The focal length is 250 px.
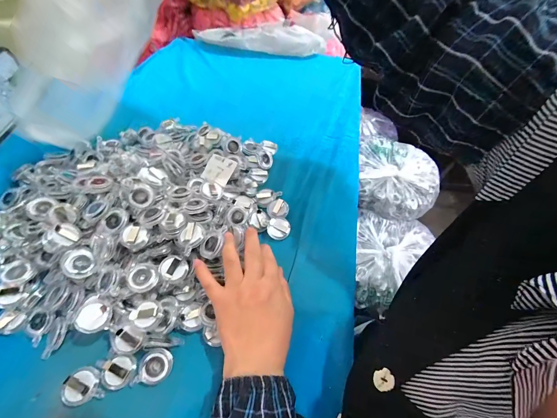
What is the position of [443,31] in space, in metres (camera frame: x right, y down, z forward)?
(0.125, -0.134, 0.188)

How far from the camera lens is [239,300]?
0.819 feet

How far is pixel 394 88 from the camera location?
234 mm

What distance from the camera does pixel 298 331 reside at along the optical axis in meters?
0.286

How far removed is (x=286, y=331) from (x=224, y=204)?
7.21 inches

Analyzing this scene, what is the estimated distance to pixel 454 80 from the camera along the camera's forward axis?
0.612ft

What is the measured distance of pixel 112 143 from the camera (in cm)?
43.3

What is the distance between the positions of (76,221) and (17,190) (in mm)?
130

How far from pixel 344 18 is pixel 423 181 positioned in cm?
58.3

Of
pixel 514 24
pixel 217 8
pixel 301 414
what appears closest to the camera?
pixel 514 24

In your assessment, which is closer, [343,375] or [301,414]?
[301,414]

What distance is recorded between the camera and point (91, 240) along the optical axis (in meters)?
0.306

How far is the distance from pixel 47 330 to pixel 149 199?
7.00 inches

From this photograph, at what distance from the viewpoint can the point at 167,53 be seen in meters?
0.637

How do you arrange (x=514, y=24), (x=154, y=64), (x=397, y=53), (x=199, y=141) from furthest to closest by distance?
(x=154, y=64), (x=199, y=141), (x=397, y=53), (x=514, y=24)

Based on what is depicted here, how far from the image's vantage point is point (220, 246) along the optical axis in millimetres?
288

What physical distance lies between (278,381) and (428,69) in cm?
29.0

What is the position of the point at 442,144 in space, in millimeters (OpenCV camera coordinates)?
(149, -59, 227)

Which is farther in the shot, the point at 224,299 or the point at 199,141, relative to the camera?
the point at 199,141

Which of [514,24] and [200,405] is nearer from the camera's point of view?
[514,24]

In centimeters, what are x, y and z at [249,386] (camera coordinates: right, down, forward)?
(-2.4, 14.8, 20.9)

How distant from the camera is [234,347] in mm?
233

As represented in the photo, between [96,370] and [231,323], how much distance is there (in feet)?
0.511
